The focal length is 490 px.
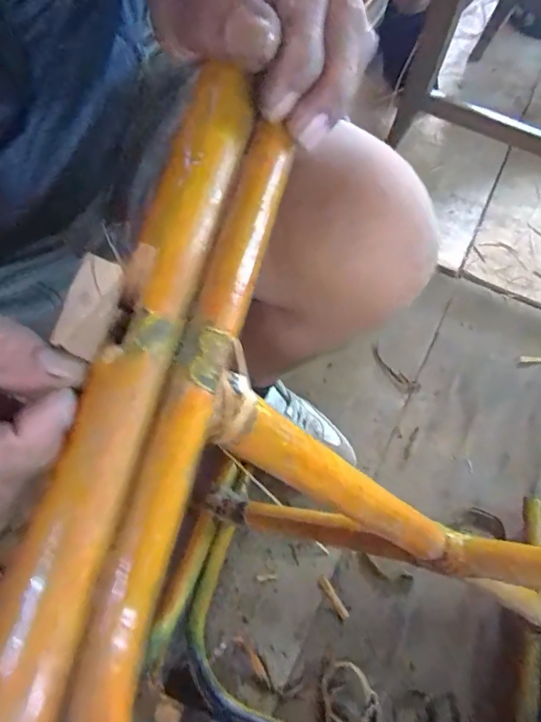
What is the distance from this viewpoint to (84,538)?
0.16 meters

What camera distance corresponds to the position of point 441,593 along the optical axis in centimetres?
61.6

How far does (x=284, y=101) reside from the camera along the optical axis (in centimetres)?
18.6

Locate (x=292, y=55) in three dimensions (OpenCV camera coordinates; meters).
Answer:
(0.008, -0.109, 0.176)

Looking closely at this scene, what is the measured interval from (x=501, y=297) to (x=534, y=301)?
2.30 inches

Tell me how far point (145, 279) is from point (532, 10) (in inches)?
55.67

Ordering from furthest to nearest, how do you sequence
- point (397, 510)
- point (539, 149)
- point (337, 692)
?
point (539, 149) > point (337, 692) > point (397, 510)

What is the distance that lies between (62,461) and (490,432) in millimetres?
699

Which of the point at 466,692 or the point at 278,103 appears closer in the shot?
the point at 278,103

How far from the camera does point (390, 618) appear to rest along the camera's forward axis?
1.960ft

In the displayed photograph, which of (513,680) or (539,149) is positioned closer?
(513,680)

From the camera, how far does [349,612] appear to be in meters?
0.60

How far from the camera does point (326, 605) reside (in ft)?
1.99

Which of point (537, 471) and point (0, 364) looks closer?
point (0, 364)

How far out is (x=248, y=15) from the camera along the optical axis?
17.0cm

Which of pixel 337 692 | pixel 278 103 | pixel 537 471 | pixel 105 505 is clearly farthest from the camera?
pixel 537 471

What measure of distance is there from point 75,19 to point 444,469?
661 millimetres

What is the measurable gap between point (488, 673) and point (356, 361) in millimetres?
437

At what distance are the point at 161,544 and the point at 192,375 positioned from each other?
0.196 feet

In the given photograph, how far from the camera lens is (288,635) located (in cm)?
59.2

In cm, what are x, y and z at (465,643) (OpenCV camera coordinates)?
(23.4, 33.9, 58.7)

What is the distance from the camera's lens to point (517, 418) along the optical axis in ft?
2.45

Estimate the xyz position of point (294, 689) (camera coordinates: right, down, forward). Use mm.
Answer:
(27, 379, 558)
